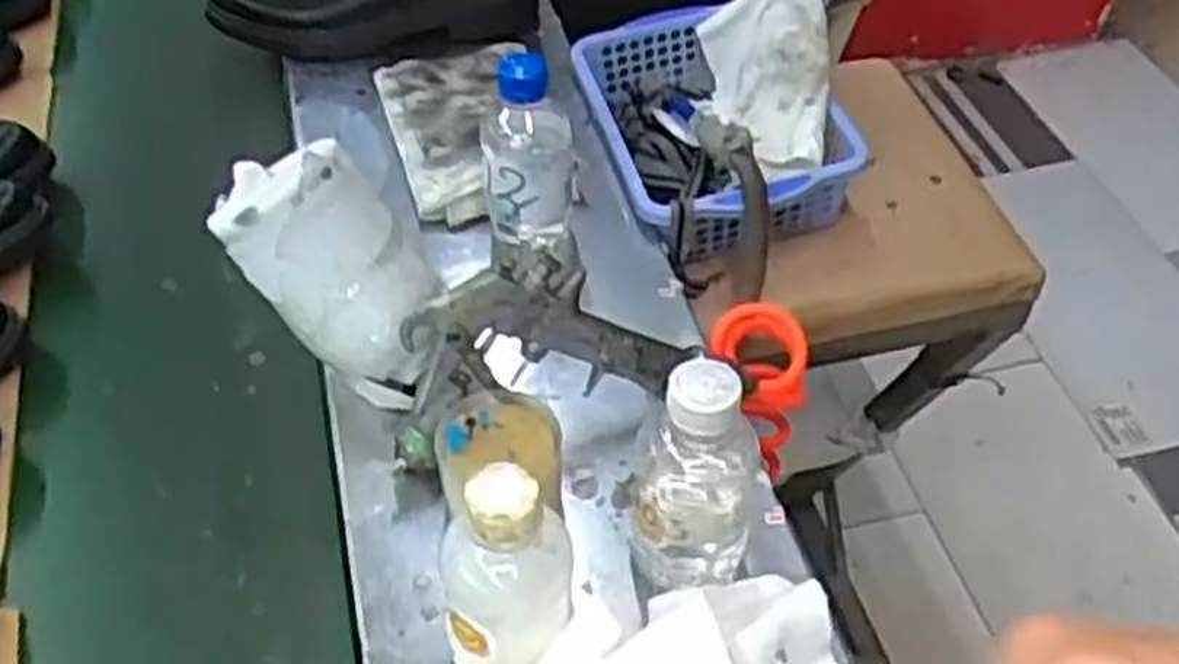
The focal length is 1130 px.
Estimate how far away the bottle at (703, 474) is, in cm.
55.4
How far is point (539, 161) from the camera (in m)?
0.71
